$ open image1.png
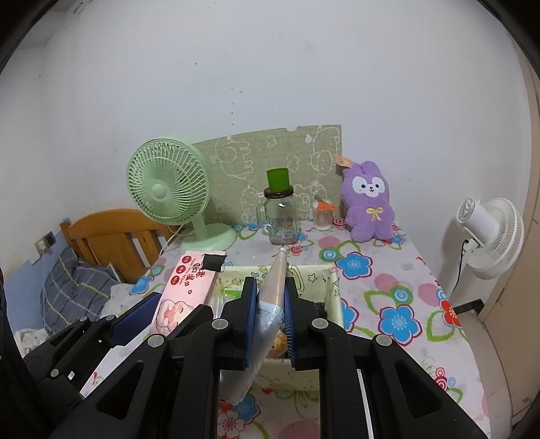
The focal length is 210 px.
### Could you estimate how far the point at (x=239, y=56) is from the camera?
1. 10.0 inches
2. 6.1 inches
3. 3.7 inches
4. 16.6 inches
4

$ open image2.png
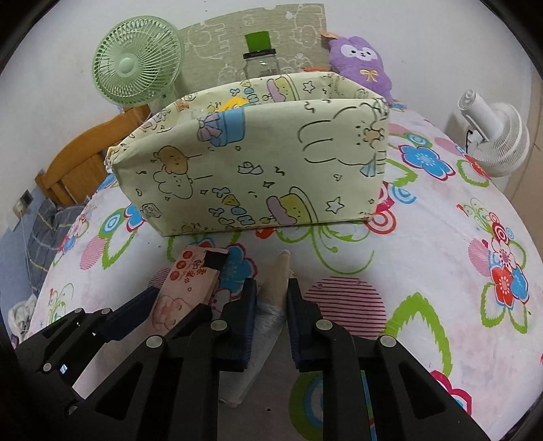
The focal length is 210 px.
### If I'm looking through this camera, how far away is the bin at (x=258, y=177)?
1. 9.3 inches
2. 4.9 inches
2

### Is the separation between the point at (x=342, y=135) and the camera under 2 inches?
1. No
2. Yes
1

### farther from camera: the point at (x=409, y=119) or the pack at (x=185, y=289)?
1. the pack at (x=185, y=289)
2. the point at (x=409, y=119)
2

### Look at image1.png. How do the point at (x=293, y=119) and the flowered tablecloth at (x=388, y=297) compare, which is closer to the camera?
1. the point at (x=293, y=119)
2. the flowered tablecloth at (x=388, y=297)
2

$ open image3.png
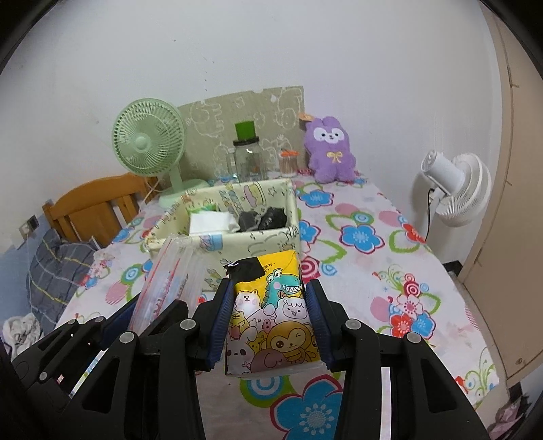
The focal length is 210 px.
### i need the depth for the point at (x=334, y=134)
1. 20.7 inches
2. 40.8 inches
1

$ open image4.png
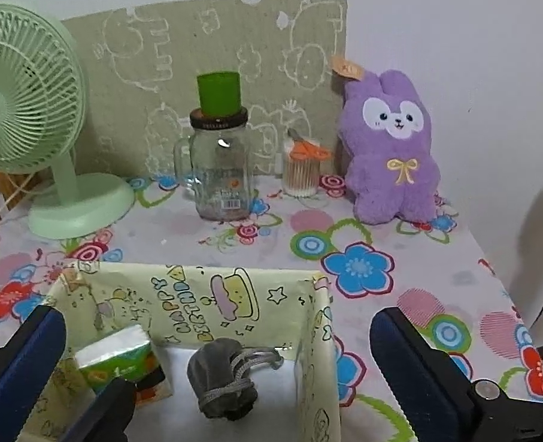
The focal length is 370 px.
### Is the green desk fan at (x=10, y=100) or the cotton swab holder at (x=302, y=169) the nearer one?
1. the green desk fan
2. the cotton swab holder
1

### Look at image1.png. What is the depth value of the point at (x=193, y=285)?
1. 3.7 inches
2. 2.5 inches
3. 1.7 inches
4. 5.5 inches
4

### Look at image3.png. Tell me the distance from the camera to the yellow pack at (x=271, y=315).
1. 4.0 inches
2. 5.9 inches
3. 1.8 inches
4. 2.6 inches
1

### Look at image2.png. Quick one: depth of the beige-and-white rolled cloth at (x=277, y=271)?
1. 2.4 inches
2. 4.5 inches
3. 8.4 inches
2

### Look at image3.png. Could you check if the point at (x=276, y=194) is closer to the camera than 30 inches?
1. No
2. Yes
2

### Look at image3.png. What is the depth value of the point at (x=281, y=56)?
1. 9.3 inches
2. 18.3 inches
2

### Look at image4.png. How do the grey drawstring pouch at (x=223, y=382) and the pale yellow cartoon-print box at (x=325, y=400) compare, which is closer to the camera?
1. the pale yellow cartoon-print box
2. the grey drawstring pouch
1

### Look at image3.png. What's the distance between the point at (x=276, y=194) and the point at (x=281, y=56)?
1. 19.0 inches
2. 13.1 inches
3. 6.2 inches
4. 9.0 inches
1

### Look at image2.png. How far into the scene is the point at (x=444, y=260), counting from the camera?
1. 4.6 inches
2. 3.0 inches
1

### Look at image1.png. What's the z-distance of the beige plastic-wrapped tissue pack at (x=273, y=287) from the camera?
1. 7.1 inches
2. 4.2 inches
2

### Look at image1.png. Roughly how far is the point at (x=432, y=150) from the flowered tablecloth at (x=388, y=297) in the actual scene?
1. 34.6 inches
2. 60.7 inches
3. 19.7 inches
3

